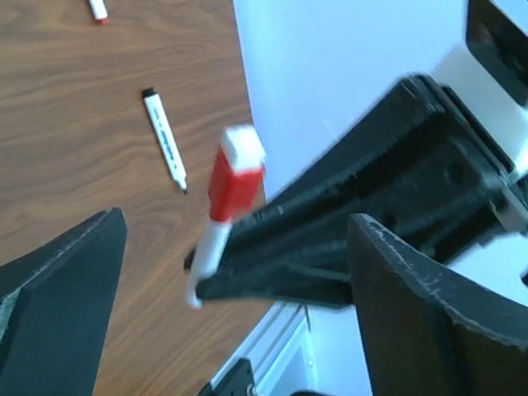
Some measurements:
The forward offset of the white pen at [152, 99] from the gripper's fingertips along the approach axis is 26 cm.
Compared with the jaws, the white pen at [152, 99] is off to the left.
